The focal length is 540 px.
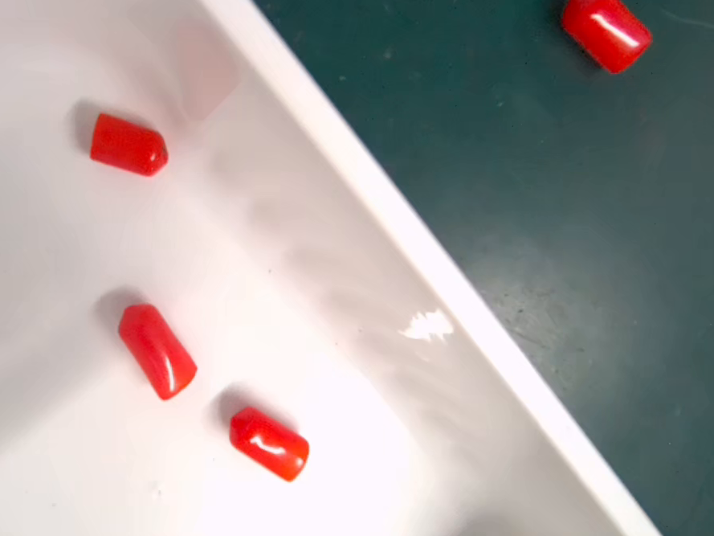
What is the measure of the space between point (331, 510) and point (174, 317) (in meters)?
0.074

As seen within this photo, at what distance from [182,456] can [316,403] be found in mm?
41

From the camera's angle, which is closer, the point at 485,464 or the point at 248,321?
the point at 248,321

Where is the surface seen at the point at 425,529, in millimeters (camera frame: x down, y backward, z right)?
(77, -177, 20)

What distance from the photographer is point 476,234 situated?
0.566 ft

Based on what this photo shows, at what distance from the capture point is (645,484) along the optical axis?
0.211 m

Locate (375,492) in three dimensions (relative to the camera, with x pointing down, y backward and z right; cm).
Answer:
(6.4, -16.8, 0.5)

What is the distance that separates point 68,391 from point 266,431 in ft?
0.182

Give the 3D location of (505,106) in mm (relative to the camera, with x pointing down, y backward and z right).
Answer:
(-42, -171, 39)

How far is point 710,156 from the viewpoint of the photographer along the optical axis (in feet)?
0.661

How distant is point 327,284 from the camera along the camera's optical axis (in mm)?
154

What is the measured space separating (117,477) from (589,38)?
17.4cm

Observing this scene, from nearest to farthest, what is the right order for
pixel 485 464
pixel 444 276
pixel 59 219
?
pixel 444 276, pixel 59 219, pixel 485 464

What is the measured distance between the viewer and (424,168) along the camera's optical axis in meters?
0.163

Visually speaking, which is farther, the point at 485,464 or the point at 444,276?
the point at 485,464

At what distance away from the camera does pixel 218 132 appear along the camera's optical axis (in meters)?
0.136

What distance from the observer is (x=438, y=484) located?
17.6 cm

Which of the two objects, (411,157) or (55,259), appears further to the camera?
(411,157)

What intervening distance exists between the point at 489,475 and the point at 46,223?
15.0cm

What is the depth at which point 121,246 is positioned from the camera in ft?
0.431

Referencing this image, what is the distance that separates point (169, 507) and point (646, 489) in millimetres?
163

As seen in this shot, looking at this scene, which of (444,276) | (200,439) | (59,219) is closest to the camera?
(444,276)

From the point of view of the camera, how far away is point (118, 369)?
0.440 ft
